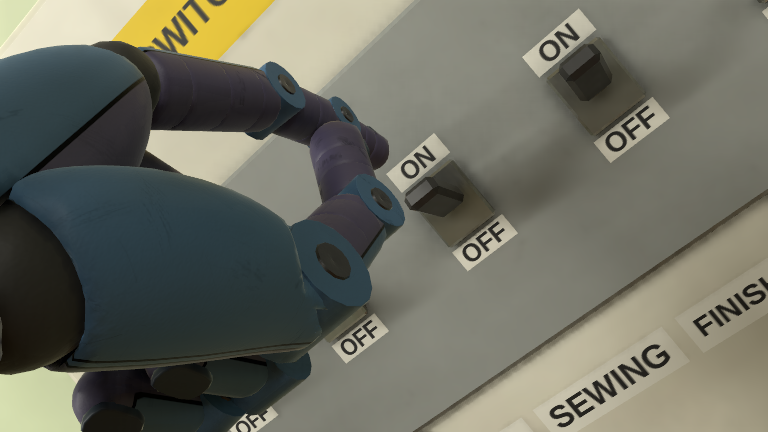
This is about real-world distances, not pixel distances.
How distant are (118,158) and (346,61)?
0.174 metres

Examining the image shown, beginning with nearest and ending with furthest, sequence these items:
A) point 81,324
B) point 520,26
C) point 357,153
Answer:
point 81,324
point 357,153
point 520,26

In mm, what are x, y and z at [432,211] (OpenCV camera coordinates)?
(18, -2, 250)

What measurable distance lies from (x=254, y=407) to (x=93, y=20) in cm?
22.1

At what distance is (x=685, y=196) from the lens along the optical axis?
24.6cm

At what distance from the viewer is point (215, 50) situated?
11.07 inches

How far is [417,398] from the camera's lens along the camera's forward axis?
0.288 m

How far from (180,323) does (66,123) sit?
34 millimetres

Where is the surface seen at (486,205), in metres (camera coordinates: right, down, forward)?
(0.040, -0.004, 0.260)

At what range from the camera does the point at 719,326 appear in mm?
257

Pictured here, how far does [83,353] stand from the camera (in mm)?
86

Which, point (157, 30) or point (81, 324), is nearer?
point (81, 324)

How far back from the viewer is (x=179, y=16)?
28.2cm

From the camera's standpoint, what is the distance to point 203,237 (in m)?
0.094

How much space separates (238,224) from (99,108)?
0.029m

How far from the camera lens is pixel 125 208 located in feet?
0.284

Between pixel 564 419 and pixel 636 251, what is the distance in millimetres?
80

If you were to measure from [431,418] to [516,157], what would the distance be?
120mm

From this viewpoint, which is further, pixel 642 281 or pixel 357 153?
pixel 642 281

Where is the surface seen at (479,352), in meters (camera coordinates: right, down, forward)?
(0.040, 0.057, 0.277)

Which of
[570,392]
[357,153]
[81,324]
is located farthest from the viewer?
[570,392]

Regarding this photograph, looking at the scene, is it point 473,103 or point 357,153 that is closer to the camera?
point 357,153

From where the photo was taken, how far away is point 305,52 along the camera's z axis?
273 mm
